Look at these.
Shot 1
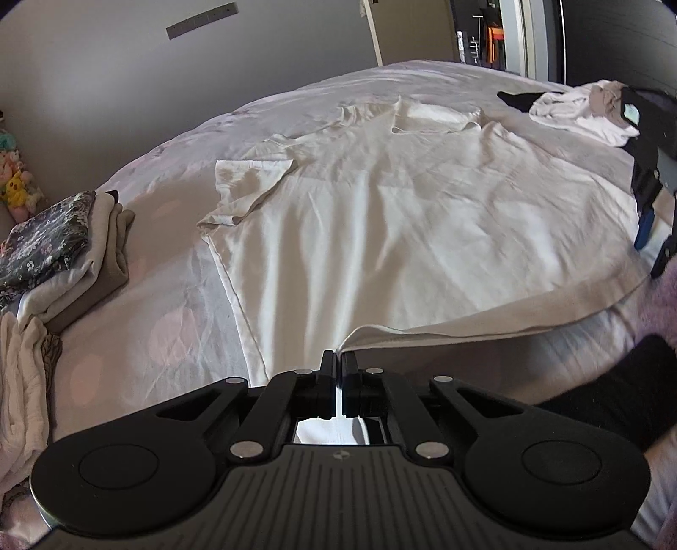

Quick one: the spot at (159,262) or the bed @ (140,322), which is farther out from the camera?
spot at (159,262)

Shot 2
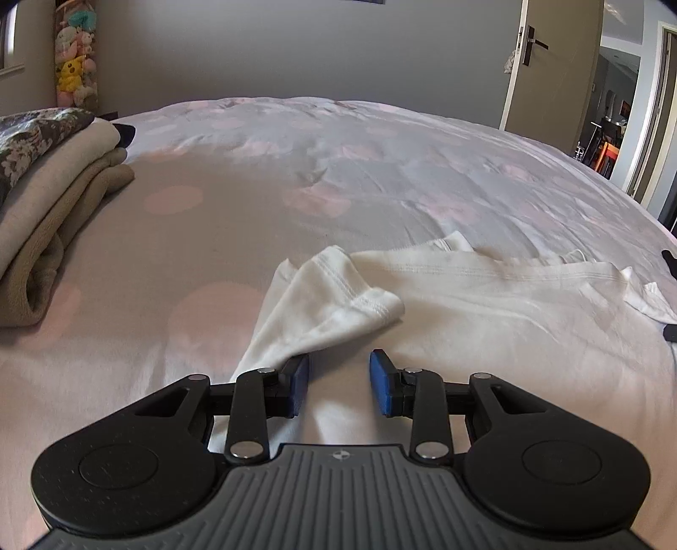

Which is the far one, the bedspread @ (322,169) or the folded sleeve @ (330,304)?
bedspread

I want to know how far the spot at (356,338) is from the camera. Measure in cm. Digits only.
16.9

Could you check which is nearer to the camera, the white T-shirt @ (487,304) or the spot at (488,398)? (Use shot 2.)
spot at (488,398)

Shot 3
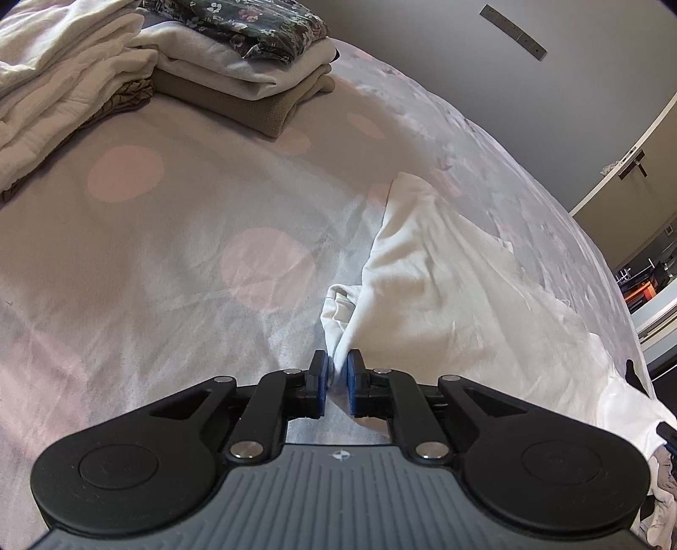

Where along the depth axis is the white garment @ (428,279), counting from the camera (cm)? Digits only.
27.5

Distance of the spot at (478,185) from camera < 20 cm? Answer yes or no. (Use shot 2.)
No.

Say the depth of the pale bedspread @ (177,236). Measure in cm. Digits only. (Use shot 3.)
19.8

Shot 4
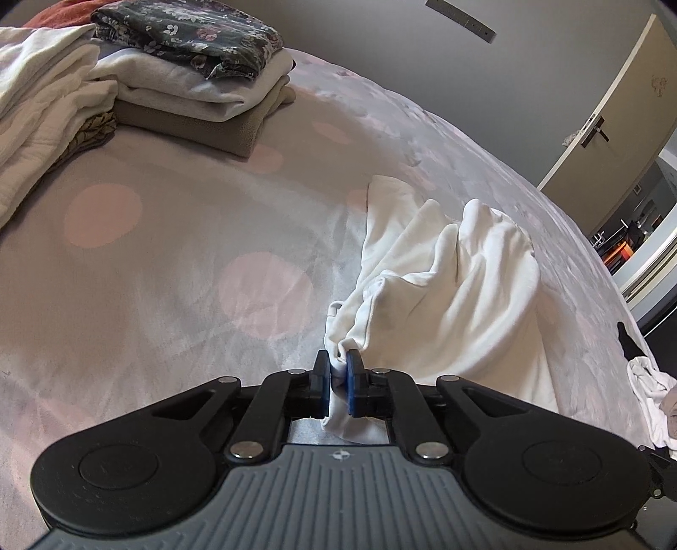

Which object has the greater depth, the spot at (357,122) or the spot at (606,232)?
spot at (606,232)

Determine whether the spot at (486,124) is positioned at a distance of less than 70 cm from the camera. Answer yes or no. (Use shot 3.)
No.

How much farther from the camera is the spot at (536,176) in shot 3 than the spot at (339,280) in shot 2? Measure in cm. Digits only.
139.5

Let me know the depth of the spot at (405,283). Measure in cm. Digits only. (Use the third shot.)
25.3

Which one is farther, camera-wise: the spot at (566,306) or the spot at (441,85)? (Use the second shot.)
spot at (441,85)

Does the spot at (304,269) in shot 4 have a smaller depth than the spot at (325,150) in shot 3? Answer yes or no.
Yes.

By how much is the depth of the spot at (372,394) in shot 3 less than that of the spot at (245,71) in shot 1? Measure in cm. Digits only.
141.4

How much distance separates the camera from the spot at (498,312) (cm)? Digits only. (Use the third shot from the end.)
20.0

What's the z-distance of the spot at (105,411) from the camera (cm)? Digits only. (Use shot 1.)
24.5

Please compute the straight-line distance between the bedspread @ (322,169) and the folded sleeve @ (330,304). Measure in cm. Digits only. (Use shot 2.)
25.2

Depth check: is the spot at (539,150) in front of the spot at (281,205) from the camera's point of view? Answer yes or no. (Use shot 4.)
No.

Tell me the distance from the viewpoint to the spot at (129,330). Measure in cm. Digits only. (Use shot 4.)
15.3

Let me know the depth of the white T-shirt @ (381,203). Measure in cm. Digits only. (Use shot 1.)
36.8

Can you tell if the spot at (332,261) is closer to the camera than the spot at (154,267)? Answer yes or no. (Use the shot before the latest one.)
No.

